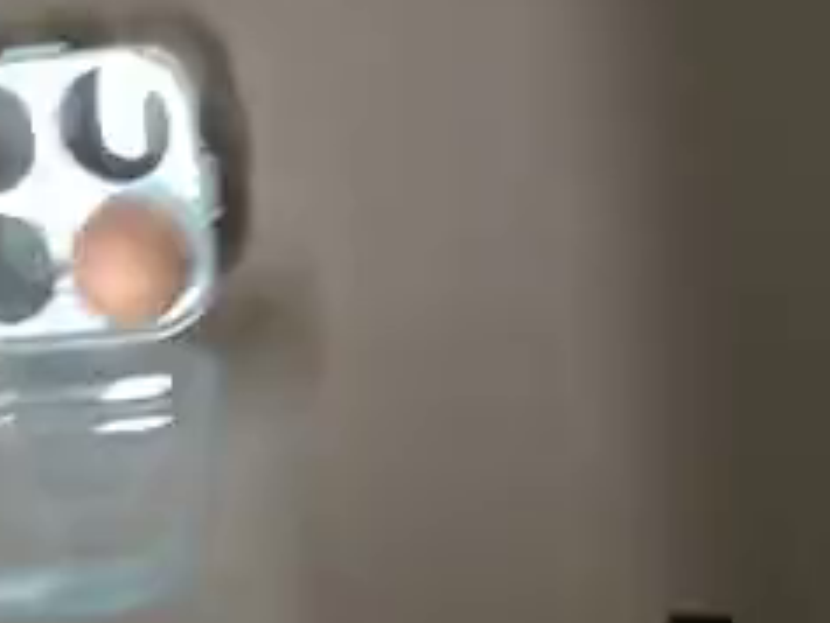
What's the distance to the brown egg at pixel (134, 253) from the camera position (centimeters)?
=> Approximately 44.6 centimeters.
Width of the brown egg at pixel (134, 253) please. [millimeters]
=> 38 millimeters wide.
